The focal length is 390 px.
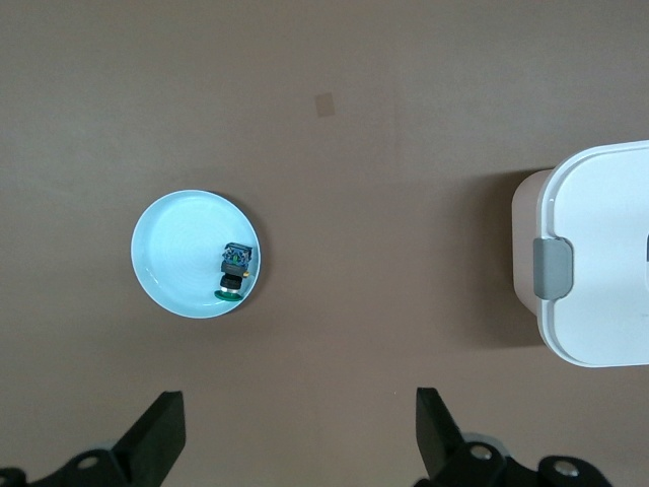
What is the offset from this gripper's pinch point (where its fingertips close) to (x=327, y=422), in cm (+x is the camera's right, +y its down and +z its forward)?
(0.9, 21.0, 44.6)

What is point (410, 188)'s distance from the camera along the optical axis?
1.789 feet

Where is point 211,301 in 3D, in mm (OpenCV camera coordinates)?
(-172, 80, 580)

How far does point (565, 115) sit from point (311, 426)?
0.579 meters

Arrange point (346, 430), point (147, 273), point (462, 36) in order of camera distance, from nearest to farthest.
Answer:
point (462, 36), point (147, 273), point (346, 430)

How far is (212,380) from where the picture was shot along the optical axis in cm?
60.6

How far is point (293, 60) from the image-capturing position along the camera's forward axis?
0.522 m

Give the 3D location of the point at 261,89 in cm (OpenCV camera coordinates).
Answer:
(-9.0, -21.4, 53.0)

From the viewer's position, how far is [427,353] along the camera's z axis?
586 mm

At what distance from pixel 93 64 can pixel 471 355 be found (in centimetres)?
67.5

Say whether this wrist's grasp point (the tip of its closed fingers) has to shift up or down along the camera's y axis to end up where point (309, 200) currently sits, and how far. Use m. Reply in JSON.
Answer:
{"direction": "up", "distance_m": 0.129}

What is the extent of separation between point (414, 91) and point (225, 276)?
35.9 cm

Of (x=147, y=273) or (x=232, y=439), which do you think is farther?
(x=232, y=439)

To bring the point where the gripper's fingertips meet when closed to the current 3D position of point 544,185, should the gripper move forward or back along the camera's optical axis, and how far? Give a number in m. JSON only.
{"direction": "forward", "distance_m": 0.234}

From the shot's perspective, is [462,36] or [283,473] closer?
[462,36]

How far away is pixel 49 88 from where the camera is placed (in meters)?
0.539

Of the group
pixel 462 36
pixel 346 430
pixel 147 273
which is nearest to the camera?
pixel 462 36

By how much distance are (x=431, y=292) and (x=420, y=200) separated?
0.135 metres

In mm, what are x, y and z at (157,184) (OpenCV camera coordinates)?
(-242, -91, 557)

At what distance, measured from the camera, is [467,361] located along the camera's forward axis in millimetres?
585

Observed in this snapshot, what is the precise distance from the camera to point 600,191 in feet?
1.275

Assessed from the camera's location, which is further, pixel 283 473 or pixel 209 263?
pixel 283 473

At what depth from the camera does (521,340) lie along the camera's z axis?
57.7 centimetres

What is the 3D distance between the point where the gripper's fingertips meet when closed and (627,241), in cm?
39.5

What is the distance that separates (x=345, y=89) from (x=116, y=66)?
0.314m

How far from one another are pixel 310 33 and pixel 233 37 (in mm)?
103

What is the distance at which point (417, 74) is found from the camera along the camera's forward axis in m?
0.520
